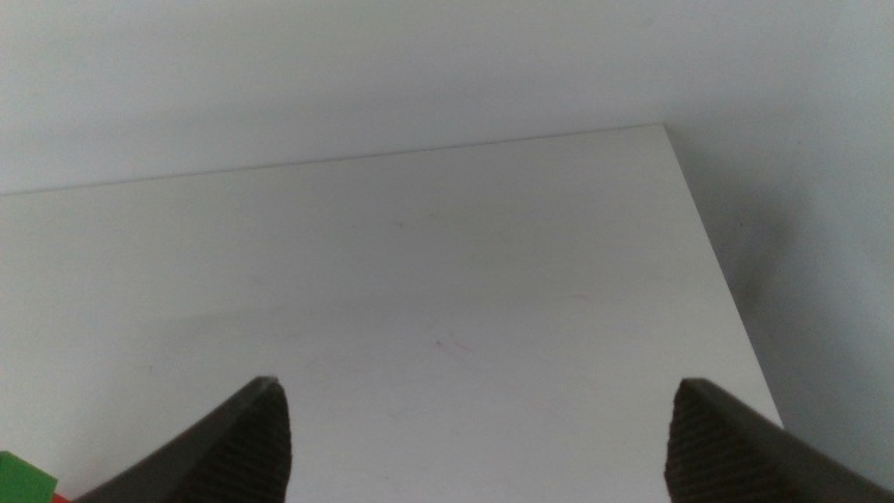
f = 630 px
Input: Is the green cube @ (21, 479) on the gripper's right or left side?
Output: left
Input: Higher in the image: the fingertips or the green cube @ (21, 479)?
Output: the fingertips
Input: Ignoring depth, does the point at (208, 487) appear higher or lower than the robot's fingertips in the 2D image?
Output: lower
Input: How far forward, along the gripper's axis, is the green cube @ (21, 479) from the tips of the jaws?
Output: 18.4 cm
